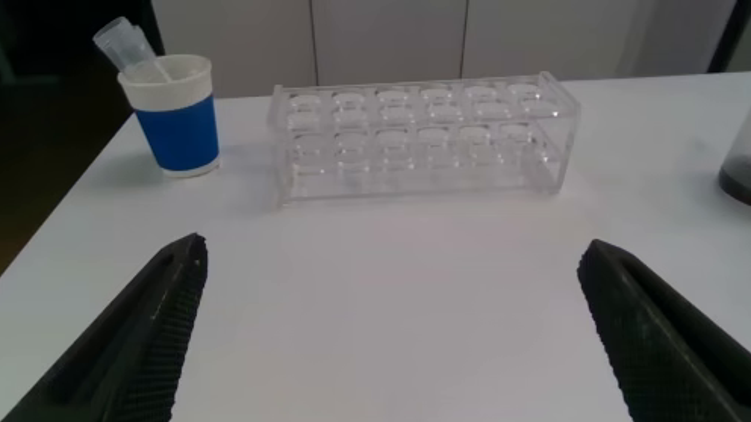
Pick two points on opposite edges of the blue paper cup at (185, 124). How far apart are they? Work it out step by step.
Actual span ≈ 10.7 cm
Opposite edges: (159, 58), (204, 172)
Span in pixels = √((204 − 159)² + (172 − 58)²) = 123 px
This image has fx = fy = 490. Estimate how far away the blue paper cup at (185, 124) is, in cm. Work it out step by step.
Distance from the camera = focal length × actual span ÷ span in pixels = 490 × 10.7 ÷ 123 = 42.6 cm
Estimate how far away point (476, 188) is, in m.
0.418
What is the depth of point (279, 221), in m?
0.397
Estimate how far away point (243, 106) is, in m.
0.577
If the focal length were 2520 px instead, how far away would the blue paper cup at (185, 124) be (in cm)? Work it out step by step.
Distance from the camera = focal length × actual span ÷ span in pixels = 2520 × 10.7 ÷ 123 = 219.2 cm
